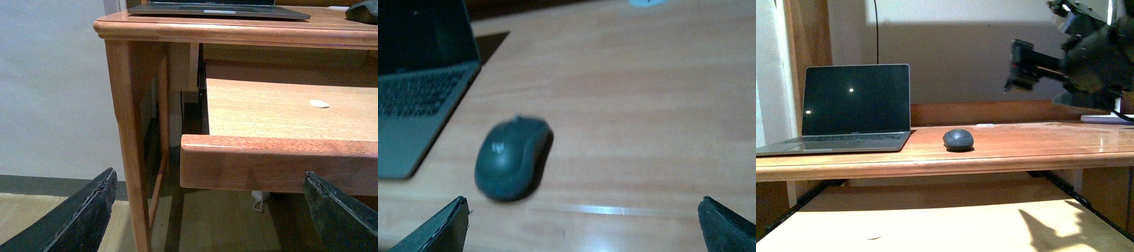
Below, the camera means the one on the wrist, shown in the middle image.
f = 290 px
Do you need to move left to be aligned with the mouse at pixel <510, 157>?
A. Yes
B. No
A. Yes
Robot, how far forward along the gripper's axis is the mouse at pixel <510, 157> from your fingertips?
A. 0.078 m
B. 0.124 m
B. 0.124 m
